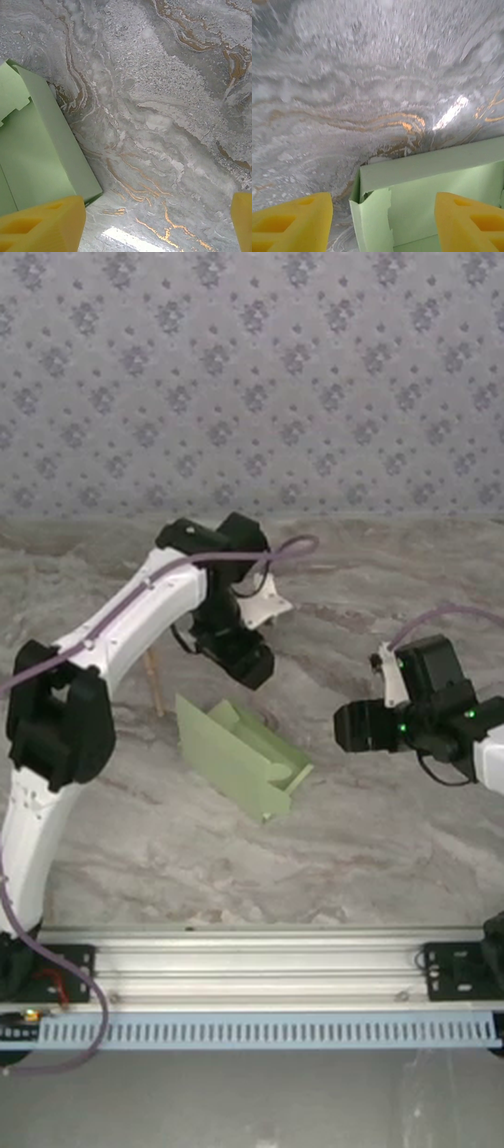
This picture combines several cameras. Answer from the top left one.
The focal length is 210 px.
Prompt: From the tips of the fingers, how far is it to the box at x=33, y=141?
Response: About 19.2 cm

